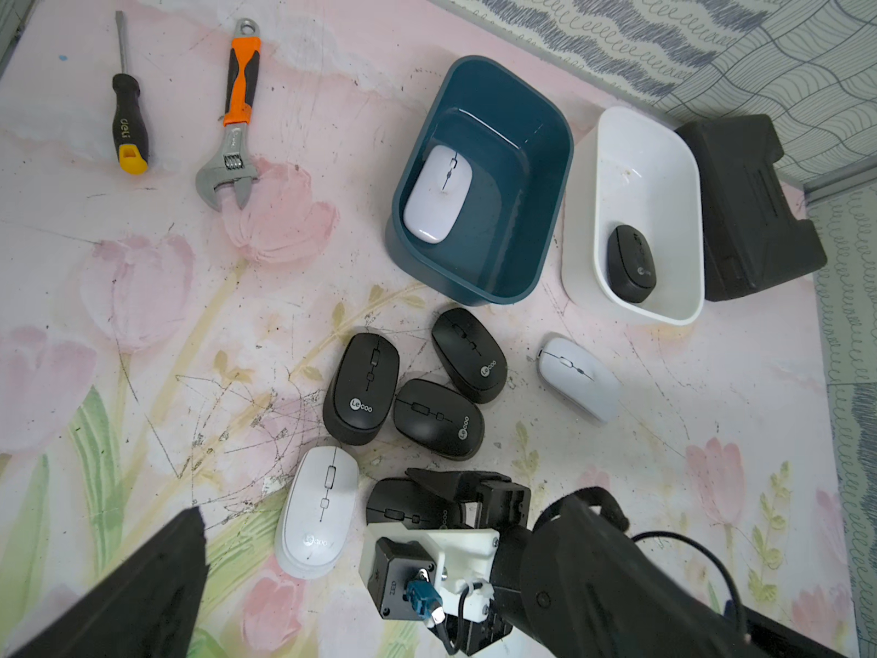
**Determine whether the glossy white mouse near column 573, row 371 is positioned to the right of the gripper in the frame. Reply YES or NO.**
YES

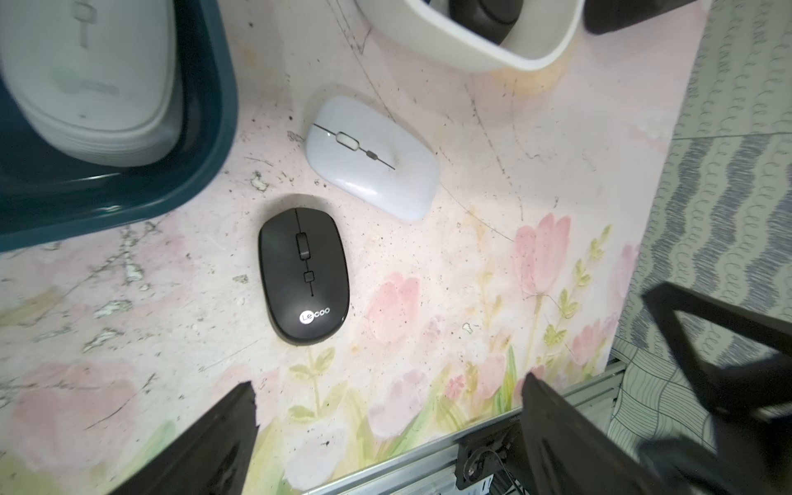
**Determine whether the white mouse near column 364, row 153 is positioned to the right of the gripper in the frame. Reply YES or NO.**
NO

